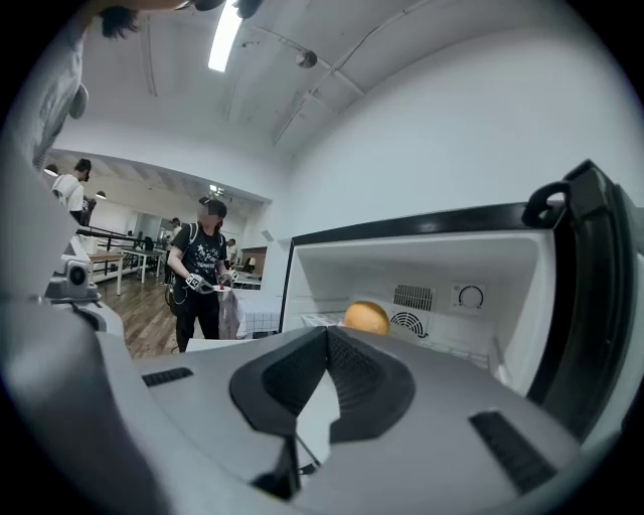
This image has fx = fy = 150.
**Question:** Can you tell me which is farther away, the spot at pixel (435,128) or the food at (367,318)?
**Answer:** the spot at pixel (435,128)

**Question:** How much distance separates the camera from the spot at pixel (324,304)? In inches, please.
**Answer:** Close to 14.9 in.

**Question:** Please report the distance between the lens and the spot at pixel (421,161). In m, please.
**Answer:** It's 0.671 m away.

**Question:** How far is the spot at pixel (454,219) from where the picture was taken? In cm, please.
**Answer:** That's 10.8 cm.

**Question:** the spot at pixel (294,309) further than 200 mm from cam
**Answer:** yes

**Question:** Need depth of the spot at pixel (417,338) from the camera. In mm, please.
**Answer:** 266 mm or so.

